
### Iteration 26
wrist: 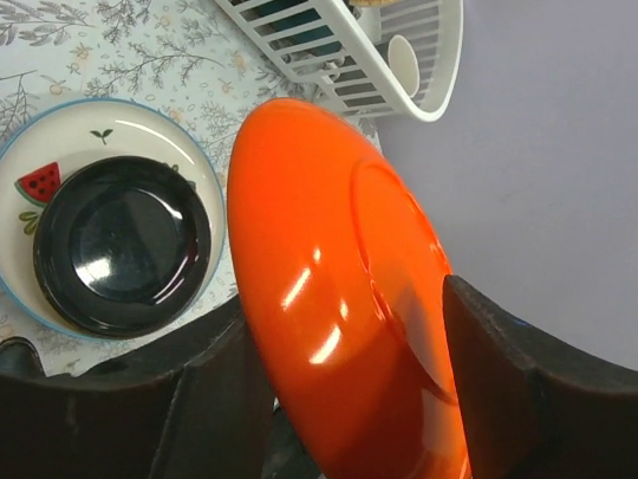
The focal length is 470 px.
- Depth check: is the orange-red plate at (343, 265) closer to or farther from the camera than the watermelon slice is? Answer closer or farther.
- Closer.
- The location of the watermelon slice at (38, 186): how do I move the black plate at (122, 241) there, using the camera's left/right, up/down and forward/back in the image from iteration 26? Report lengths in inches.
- 1.8 inches left, 1.7 inches up, 1.4 inches back.

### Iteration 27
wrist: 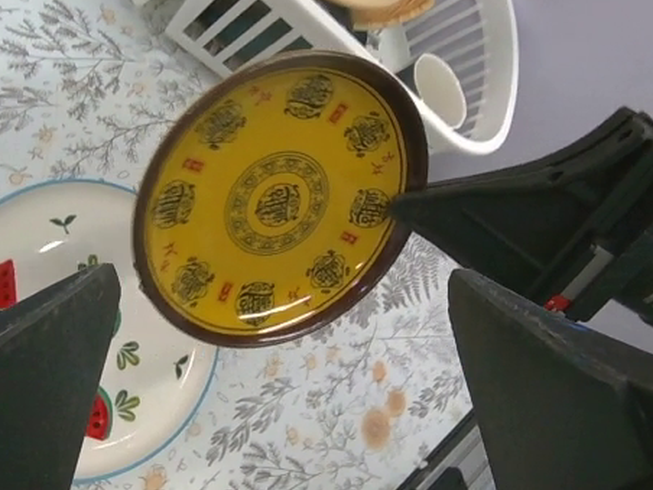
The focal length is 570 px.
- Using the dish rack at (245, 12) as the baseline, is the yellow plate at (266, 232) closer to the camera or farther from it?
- Closer.
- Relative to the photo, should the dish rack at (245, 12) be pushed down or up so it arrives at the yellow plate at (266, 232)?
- Down.
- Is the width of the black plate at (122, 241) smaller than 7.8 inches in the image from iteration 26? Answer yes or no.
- Yes.
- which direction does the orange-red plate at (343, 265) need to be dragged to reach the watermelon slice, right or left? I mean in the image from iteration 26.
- Left.
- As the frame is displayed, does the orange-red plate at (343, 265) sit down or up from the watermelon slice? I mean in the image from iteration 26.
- Down.
